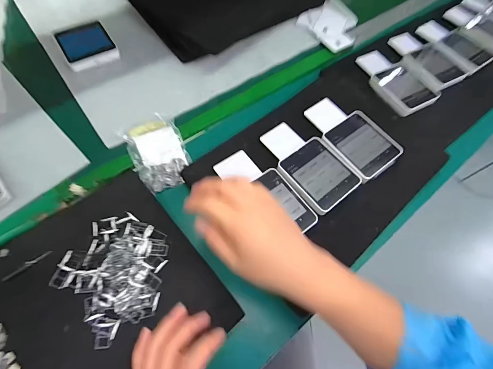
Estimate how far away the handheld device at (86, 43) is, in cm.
49.1
